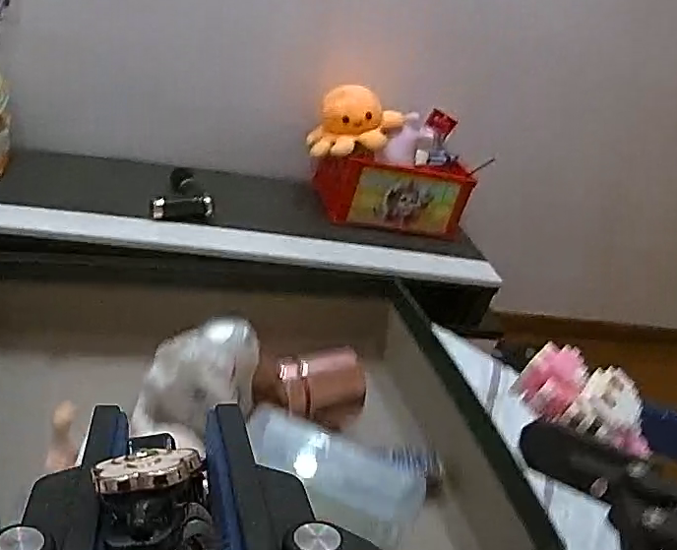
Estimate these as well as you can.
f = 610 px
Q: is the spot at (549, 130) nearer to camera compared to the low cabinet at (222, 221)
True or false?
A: False
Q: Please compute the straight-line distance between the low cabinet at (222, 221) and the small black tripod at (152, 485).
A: It's about 112.5 centimetres.
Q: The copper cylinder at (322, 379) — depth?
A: Around 33.1 centimetres.
